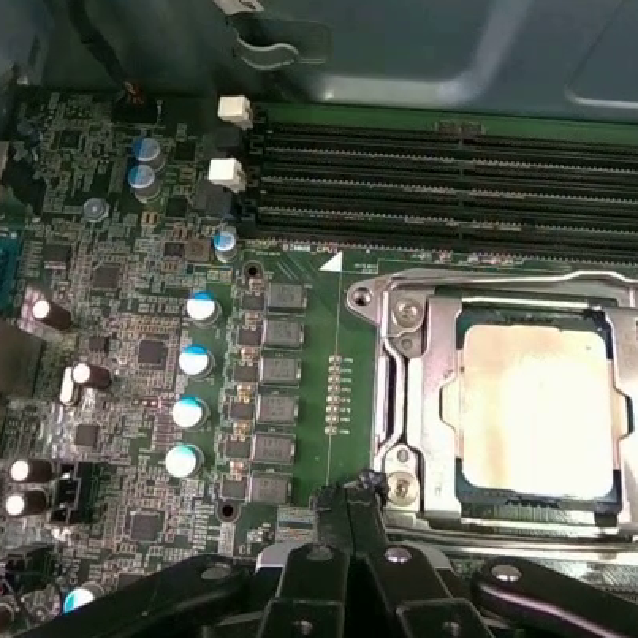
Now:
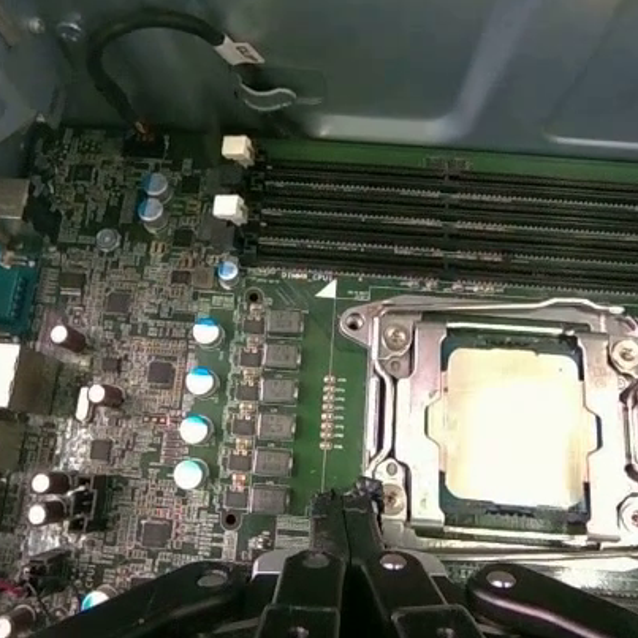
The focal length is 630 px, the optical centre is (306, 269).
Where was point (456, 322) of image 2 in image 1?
[472, 296]
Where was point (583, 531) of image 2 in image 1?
[613, 523]
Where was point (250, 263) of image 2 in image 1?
[249, 234]
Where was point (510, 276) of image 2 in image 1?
[530, 247]
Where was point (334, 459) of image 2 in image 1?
[340, 445]
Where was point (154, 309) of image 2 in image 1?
[145, 284]
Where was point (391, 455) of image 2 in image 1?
[403, 440]
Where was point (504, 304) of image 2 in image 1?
[523, 277]
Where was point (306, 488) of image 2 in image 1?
[309, 476]
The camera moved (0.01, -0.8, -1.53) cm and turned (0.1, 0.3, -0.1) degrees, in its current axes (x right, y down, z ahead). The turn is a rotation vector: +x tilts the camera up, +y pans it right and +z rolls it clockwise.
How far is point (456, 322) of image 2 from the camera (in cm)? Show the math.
Match in image 1: (472, 296)
Lens distortion: small
With the camera's turn undone = (472, 296) rotated by (-0.1, -0.3, 0.1) degrees = (468, 297)
Parallax in y = 297 - 322 = -25 px
Pixels from centre = 297 - 269 = 28 px
Depth = (focal length · move down - pixels from centre · move ahead) / parallax = (630 · (-0.8) - 28 · (-1.53)) / (-25) = (-504 - (-42.84)) / (-25) = -461.16 / (-25) = 18.4 cm
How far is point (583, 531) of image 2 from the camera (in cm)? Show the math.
Match in image 1: (613, 523)
Lens distortion: small
With the camera's turn undone = (613, 523) rotated by (-0.1, -0.3, 0.1) degrees = (609, 524)
Parallax in x = 609 - 583 = 26 px
Pixels from centre = 609 - 306 = 303 px
Depth = (focal length · move right - pixels from centre · move ahead) / parallax = (630 · 0.01 - 303 · (-1.53)) / 26 = (6.3 - (-463.59)) / 26 = 469.89 / 26 = 18.1 cm
